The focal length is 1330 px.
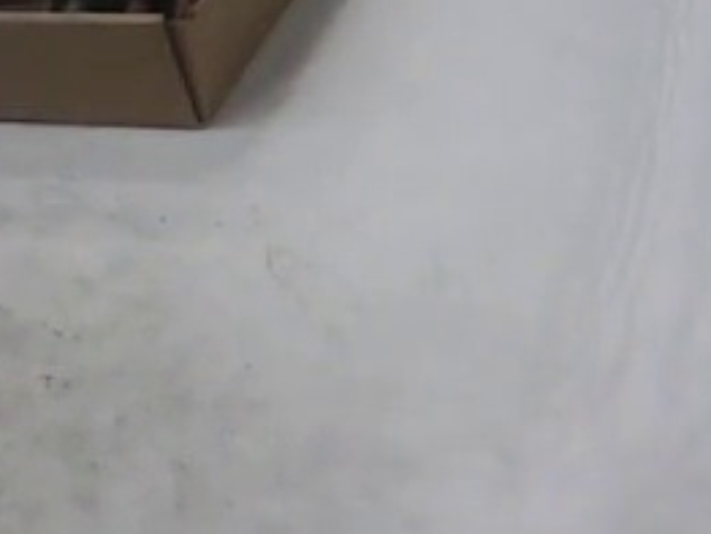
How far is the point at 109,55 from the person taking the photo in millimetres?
428

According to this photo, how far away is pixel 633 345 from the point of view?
0.324 m

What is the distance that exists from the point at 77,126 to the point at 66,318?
3.92 inches

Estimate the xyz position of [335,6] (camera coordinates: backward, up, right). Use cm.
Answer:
(-47.9, 9.3, -0.7)

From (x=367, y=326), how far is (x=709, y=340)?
0.088m

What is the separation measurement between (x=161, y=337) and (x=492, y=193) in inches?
3.97

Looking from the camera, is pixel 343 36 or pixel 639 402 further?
pixel 343 36

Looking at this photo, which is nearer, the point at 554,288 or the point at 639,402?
the point at 639,402

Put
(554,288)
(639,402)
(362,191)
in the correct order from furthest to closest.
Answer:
(362,191), (554,288), (639,402)

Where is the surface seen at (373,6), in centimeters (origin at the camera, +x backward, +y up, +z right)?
(-47.4, 9.2, 0.6)

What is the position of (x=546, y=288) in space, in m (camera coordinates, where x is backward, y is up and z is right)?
(-0.345, -0.006, 0.050)

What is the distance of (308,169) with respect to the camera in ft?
1.331

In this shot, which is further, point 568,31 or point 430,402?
point 568,31

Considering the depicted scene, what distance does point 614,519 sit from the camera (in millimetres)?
285

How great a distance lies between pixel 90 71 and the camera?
0.433m

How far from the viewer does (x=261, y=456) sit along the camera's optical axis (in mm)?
319

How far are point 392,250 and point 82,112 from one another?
0.133 meters

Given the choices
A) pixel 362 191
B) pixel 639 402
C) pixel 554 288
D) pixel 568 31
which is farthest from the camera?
pixel 568 31

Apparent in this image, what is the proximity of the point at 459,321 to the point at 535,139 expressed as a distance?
0.081m

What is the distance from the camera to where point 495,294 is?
0.348m

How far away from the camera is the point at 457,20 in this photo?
1.503 ft

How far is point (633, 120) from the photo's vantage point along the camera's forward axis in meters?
0.396

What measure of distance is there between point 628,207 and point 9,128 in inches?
8.24
